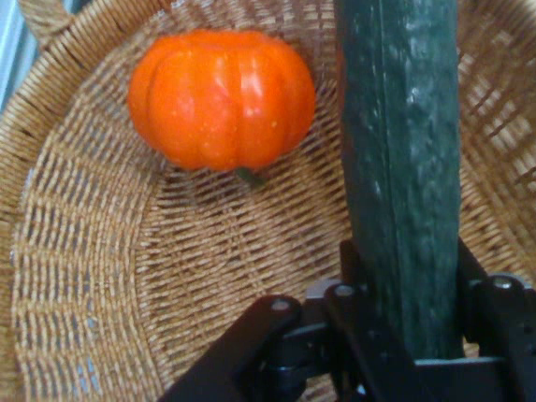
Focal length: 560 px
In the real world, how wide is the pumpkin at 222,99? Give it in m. 0.081 metres.
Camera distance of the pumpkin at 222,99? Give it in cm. 22.8 centimetres.
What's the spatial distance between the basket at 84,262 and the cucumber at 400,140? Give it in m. 0.197 metres.
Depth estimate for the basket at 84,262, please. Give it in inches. 11.1 inches.
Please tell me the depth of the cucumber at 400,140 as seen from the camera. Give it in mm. 145 millimetres.
